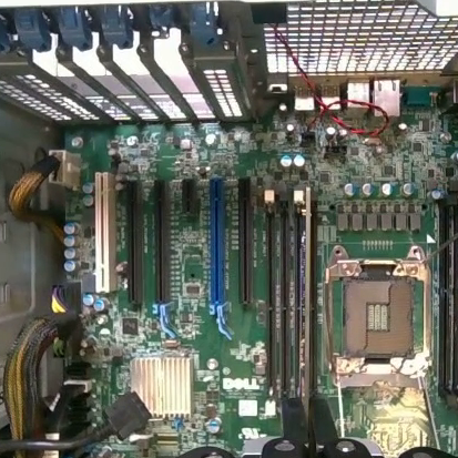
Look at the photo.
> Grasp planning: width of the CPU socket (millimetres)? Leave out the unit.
77
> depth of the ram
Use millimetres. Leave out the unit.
318
